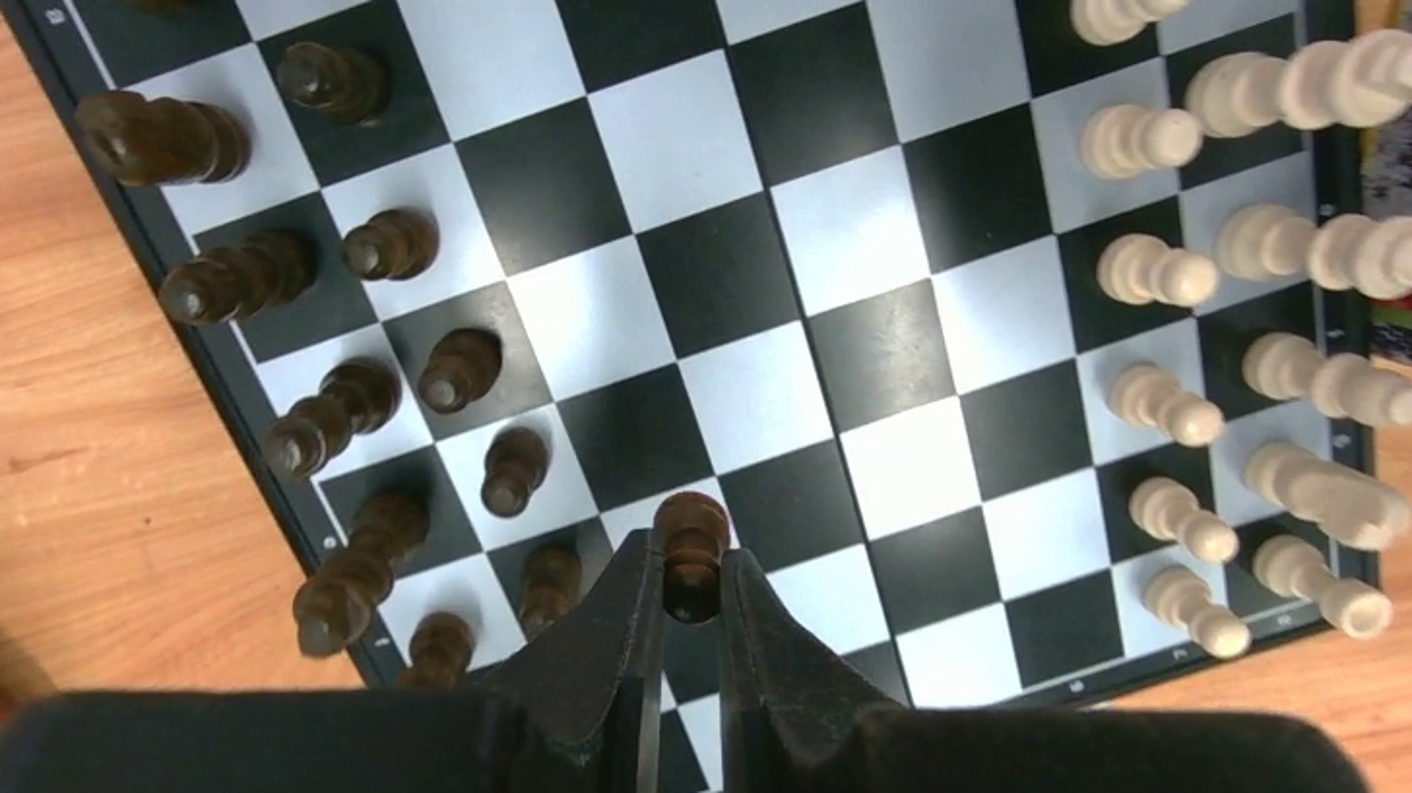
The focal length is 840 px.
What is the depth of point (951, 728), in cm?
3.3
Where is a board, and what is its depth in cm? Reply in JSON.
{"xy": [759, 192], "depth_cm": 19.3}
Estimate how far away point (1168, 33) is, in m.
0.187
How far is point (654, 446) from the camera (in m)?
0.211
